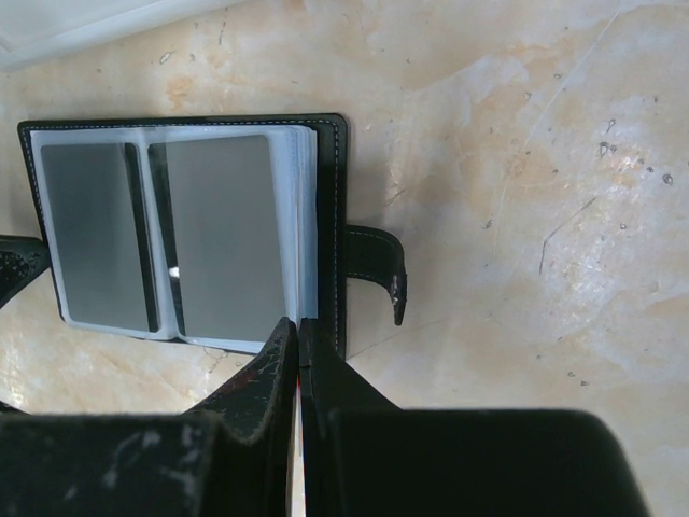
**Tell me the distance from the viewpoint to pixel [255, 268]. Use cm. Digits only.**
18.8

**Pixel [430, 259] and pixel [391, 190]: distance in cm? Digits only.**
3.0

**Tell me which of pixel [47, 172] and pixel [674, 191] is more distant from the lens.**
pixel [47, 172]

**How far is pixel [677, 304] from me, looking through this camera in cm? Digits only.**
16.0

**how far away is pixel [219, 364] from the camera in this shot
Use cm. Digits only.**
22.1

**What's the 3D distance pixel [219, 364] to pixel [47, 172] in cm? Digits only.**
11.7

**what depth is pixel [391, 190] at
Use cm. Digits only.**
17.5

